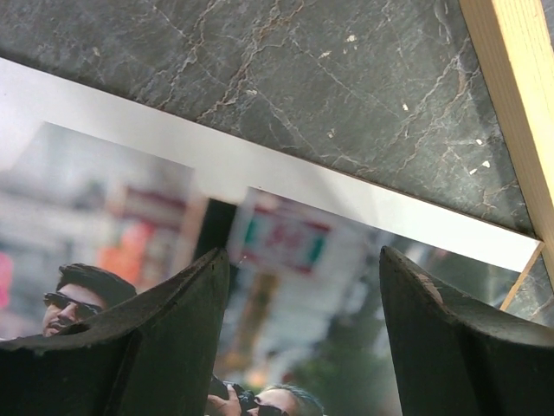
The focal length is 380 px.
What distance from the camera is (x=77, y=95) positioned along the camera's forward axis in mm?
136

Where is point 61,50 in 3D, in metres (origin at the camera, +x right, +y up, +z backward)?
(-0.074, 0.054, -0.135)

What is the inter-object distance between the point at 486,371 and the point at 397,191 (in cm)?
9.8

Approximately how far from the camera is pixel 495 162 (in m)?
0.148

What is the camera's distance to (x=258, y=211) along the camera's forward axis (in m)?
0.151

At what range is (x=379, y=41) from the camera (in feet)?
0.436

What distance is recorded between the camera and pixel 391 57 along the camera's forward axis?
5.30 inches

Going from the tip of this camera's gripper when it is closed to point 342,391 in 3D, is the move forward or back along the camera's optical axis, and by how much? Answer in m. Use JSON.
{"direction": "forward", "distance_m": 0.034}

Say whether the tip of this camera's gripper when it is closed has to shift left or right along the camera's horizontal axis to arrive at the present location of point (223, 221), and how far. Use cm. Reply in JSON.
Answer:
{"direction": "left", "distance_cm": 3.1}

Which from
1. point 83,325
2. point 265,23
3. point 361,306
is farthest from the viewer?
point 361,306

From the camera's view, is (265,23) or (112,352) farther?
(265,23)

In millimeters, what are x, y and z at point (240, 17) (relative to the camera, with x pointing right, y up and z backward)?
(-12, 66, -131)

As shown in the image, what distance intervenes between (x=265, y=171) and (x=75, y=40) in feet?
0.258

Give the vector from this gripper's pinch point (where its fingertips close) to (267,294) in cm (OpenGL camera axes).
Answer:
(-1.4, -1.9, -1.5)

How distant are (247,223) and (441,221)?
81 mm

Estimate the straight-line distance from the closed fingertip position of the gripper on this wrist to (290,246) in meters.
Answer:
0.009

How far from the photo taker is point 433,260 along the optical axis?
15.7 centimetres

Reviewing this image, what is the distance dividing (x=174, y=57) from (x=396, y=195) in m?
0.098

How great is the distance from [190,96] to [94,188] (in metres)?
0.051

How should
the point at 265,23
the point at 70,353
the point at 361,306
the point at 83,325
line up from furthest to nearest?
the point at 361,306 → the point at 265,23 → the point at 83,325 → the point at 70,353

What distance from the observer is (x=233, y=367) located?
177mm

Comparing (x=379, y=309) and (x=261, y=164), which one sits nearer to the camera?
(x=261, y=164)

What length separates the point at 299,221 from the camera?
0.498ft

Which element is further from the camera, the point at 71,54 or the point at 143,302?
the point at 71,54

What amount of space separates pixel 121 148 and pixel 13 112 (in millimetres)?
37

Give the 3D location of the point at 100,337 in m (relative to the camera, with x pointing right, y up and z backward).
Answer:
(-0.031, -0.023, -0.069)

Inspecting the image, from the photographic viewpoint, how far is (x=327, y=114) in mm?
142
